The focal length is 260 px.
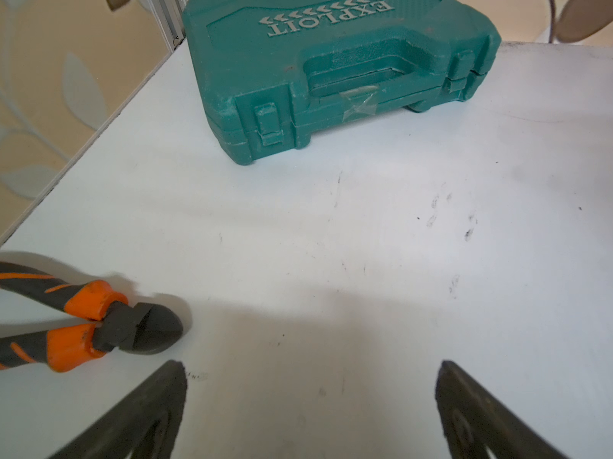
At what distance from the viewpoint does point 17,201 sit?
219mm

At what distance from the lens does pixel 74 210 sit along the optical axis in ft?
0.643

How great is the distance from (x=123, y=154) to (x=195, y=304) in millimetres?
160

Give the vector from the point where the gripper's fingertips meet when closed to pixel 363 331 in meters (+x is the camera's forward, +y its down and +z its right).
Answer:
(0.046, 0.002, 0.030)

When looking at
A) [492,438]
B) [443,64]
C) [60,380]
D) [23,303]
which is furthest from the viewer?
[443,64]

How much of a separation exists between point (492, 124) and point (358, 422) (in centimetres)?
24.6

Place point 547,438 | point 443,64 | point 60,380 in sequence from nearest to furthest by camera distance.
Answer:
point 547,438 < point 60,380 < point 443,64

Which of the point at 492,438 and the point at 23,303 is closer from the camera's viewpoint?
the point at 492,438

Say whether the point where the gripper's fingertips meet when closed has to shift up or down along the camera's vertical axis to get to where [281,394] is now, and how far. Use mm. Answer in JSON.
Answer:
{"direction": "down", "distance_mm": 27}

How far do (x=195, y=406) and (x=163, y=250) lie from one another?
92mm

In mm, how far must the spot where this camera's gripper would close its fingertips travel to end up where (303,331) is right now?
47

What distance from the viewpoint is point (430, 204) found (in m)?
0.183

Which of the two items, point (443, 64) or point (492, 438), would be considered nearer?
point (492, 438)

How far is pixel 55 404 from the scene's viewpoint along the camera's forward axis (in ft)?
0.426

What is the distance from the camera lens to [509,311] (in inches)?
5.61

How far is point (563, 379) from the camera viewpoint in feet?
0.410

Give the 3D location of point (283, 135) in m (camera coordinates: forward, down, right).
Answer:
(0.196, -0.067, -0.018)

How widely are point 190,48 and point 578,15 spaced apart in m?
0.437

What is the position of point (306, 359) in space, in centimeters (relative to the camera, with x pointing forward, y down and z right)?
(13.5, 6.4, 0.0)

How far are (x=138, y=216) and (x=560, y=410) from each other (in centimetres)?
26.7

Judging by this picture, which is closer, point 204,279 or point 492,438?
point 492,438

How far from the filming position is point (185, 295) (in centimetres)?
15.6

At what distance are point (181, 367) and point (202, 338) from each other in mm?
52

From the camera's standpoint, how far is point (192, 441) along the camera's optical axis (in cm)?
12.0

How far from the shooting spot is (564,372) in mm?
127

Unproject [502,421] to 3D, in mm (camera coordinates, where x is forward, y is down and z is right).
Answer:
(65, 46, 51)

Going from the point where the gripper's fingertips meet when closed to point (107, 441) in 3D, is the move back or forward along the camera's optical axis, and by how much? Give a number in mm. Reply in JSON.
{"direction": "back", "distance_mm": 34}
